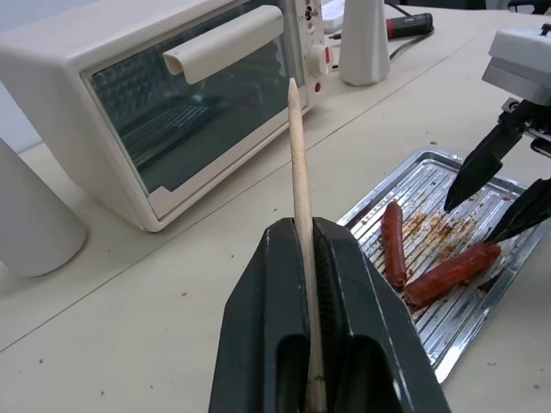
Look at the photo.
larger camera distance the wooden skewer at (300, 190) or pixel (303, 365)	The wooden skewer at (300, 190)
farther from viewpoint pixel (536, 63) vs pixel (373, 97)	Pixel (373, 97)
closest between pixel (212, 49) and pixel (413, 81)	Pixel (212, 49)
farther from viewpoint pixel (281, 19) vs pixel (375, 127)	Pixel (375, 127)
